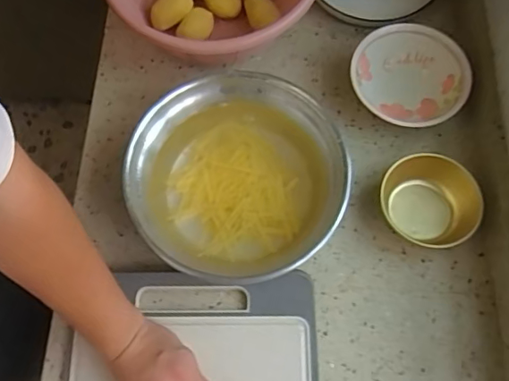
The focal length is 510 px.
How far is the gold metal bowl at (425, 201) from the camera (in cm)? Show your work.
Opposite edges: (379, 199), (483, 199)
True size ≈ 12.8 cm
Size in pixels = 483 - 379 = 104 px
Depth = focal length · true size / size in pixels = 510 · 12.8 / 104 = 62.8 cm
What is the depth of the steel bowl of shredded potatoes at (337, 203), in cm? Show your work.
Opposite edges: (122, 177), (351, 177)
True size ≈ 27.8 cm
Size in pixels = 351 - 122 = 229 px
Depth = focal length · true size / size in pixels = 510 · 27.8 / 229 = 61.9 cm
